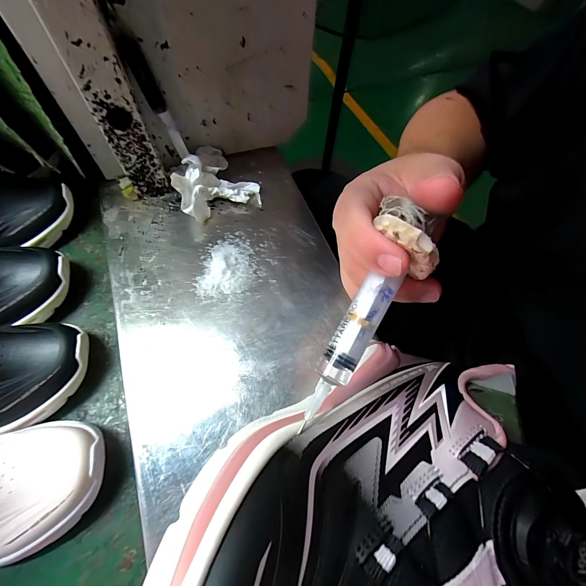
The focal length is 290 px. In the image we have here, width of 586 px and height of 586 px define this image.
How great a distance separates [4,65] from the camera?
0.25 m

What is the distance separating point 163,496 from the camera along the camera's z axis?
0.22 m

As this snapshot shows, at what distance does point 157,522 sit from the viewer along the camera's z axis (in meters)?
0.21

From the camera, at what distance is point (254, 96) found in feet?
1.13

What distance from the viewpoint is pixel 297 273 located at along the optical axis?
32.2cm

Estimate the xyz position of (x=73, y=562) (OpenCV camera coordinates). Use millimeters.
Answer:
(-170, 208, 226)

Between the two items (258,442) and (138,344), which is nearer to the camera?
(258,442)

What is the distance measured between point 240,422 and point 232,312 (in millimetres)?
102

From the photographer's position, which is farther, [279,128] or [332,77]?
[332,77]

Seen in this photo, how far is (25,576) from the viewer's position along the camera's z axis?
0.720 ft

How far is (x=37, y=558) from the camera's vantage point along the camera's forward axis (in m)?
0.22

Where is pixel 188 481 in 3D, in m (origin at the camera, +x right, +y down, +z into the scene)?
(-0.081, 0.147, 0.228)

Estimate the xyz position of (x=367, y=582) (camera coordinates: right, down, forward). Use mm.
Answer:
(25, 97, 98)

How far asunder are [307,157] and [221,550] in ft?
5.76

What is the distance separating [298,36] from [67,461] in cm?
45.0

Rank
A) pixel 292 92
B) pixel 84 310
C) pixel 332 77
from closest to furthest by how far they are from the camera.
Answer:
pixel 84 310
pixel 292 92
pixel 332 77

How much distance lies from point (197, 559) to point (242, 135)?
0.41 meters

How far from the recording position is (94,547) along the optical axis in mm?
231

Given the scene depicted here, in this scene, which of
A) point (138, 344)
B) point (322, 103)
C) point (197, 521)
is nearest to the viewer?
point (197, 521)

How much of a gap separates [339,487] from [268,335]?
17.8cm

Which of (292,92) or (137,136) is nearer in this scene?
(137,136)

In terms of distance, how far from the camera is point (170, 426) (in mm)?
245

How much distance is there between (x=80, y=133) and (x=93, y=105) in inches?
2.83
